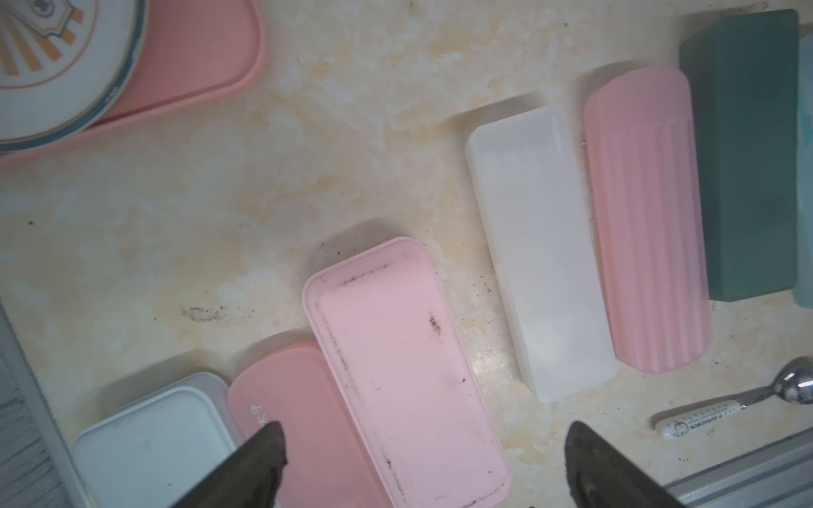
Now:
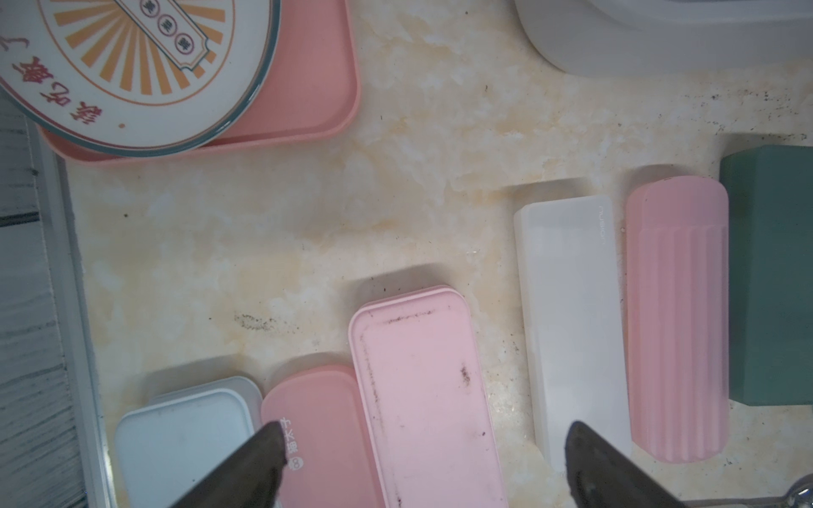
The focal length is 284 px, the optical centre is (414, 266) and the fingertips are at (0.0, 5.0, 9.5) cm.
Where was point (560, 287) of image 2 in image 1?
[523, 216]
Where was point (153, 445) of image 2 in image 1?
[118, 458]
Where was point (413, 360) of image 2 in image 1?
[377, 318]
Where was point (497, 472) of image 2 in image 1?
[484, 415]
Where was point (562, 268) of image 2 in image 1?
[522, 194]
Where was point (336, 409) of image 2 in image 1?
[308, 385]
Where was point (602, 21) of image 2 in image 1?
out of view
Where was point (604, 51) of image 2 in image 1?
out of view
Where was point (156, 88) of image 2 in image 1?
[23, 66]
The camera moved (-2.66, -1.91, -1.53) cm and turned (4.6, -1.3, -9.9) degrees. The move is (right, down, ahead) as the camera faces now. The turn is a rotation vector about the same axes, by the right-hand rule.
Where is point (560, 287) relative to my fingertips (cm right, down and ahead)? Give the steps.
In image 1: (523, 216)
Lens distortion: small, but non-square pixels can throw off triangulation
Estimated depth ~ 22.2 cm
Right of the camera ~ 11.3 cm
Down from the camera ~ 1.5 cm
Offset = (right, down, depth) - fingertips = (11.3, 1.5, 22.2) - (0.0, 5.0, 9.5) = (11.3, -3.5, 12.7) cm
Would the fingertips close on that exact spot? no
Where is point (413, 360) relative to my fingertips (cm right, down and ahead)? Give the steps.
In image 1: (377, 318)
Lens distortion: small
With the camera's turn undone = (377, 318) rotated by (-4.6, 1.3, 9.9) degrees = (372, 335)
Parallax in x = 372 - 413 = -41 px
Pixels from centre = 372 - 414 = -42 px
Depth = (focal length * move right - pixels from centre * move ahead) / parallax = (284 * (-2.66) - (-42) * (-1.53)) / (-41) = (-755.44 - 64.26) / (-41) = -819.7 / (-41) = 20.0 cm
Right of the camera ~ -0.1 cm
Down from the camera ~ 6.1 cm
Offset = (right, down, depth) - fingertips = (-0.1, 6.1, 20.0) - (0.0, 5.0, 9.5) = (-0.1, 1.1, 10.5) cm
Would the fingertips close on that exact spot? no
